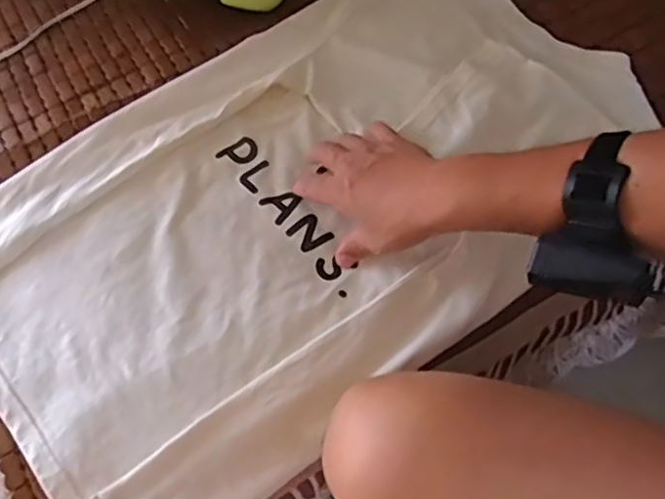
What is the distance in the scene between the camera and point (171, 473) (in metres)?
0.535

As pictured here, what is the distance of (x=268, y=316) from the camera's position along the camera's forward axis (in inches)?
23.31

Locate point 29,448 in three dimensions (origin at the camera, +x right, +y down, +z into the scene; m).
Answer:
(-0.246, 0.161, 0.534)

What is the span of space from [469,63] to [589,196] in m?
0.308

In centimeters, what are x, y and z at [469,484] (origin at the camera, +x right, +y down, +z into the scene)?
(7.7, 13.5, 39.6)

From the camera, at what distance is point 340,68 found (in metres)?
0.708

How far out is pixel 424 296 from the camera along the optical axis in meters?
0.608

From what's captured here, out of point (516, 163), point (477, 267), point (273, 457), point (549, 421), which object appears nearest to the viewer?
point (549, 421)

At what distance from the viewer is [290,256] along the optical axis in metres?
0.621

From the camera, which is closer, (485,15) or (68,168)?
(68,168)

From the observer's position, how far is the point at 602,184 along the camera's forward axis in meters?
0.441

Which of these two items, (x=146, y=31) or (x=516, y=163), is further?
(x=146, y=31)

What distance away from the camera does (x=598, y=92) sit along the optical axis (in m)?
0.722

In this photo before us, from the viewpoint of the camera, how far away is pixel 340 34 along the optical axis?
2.379ft

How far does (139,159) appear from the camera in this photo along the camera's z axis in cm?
65.3

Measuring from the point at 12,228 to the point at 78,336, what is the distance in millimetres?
129

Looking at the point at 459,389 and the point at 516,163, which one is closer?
the point at 459,389

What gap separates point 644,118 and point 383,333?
0.365m

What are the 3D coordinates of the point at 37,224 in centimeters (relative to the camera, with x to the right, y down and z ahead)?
(-28.0, -2.4, 62.0)

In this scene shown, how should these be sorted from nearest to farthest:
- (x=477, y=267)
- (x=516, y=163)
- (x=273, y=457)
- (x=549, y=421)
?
(x=549, y=421) → (x=516, y=163) → (x=273, y=457) → (x=477, y=267)

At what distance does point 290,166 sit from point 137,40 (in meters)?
0.246

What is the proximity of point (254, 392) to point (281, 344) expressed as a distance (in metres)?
0.053

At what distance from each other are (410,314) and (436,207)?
0.124 m
